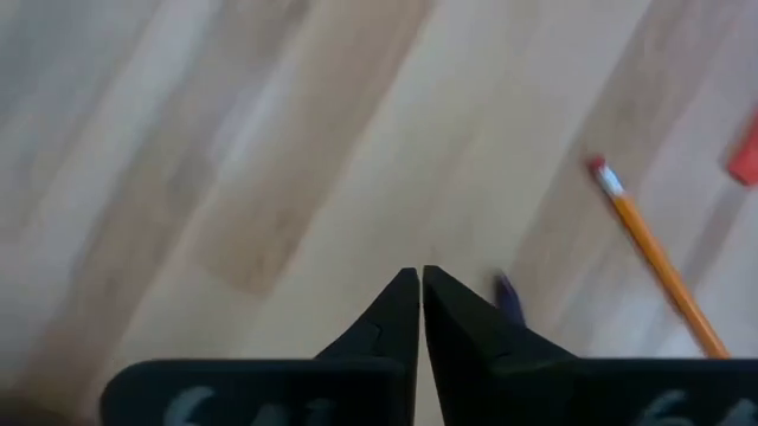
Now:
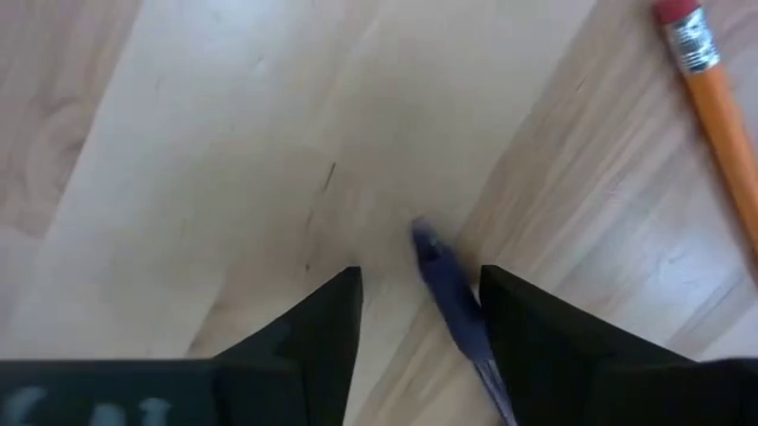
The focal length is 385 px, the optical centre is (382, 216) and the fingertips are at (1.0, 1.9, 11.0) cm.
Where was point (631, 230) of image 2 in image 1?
[597, 285]
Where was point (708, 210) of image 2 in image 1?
[637, 269]
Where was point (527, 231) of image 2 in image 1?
[538, 287]
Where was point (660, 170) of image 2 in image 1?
[606, 248]
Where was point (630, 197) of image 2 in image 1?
[592, 266]
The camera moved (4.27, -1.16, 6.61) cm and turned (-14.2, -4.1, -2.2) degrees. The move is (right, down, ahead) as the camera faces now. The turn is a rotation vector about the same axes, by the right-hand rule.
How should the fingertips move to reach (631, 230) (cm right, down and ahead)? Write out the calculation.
In image 1: (597, 285)
Lens distortion: small
Corrected for the turn = (597, 285) rotated by (14.2, 4.1, 2.2) degrees = (630, 199)
Disparity in y = 199 - 230 = -31 px
Pixels from centre = 199 - 216 = -17 px
Depth = (focal length * move down - pixels from centre * move ahead) / disparity = (385 * (-1.16) - (-17) * 6.61) / (-31) = (-446.6 - (-112.37)) / (-31) = -334.23 / (-31) = 10.8 cm
Right of the camera = (x - centre x) * depth / focal length = (631 - 382) * 10.8 / 385 = 7.0 cm
Down from the camera = (y - centre y) * depth / focal length = (230 - 216) * 10.8 / 385 = 0.4 cm
Offset = (right, down, depth) - fingertips = (7.0, 0.4, 10.8) - (1.0, 1.9, 11.0) = (6.0, -1.5, -0.2) cm
Would closing now pinch that exact spot? no
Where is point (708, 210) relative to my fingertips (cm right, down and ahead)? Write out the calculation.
In image 1: (637, 269)
Lens distortion: small
Corrected for the turn = (637, 269) rotated by (14.2, 4.1, 2.2) degrees = (676, 184)
Disparity in x = 676 - 708 = -32 px
Pixels from centre = 676 - 382 = 294 px
Depth = (focal length * move right - pixels from centre * move ahead) / disparity = (385 * 4.27 - 294 * 6.61) / (-32) = (1643.95 - 1943.34) / (-32) = -299.39 / (-32) = 9.4 cm
Right of the camera ~ 8.1 cm
Down from the camera ~ -0.2 cm
Offset = (right, down, depth) - fingertips = (8.1, -0.2, 9.4) - (1.0, 1.9, 11.0) = (7.1, -2.1, -1.6) cm
Would closing now pinch that exact spot? no
